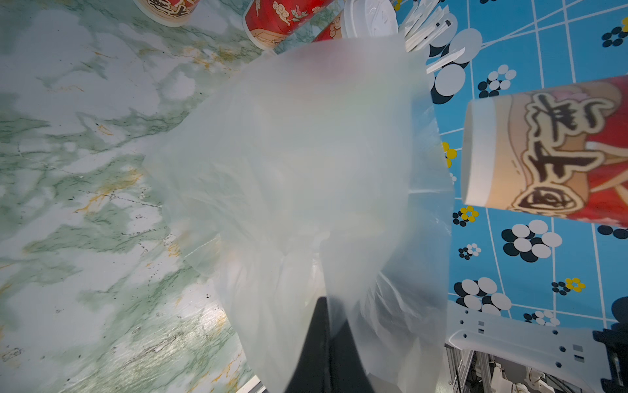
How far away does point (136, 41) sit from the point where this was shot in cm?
23.9 cm.
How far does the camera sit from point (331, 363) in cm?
6.8 cm.
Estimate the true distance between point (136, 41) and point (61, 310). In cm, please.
25.4 cm.
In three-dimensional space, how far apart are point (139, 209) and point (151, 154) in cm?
5.7 cm.
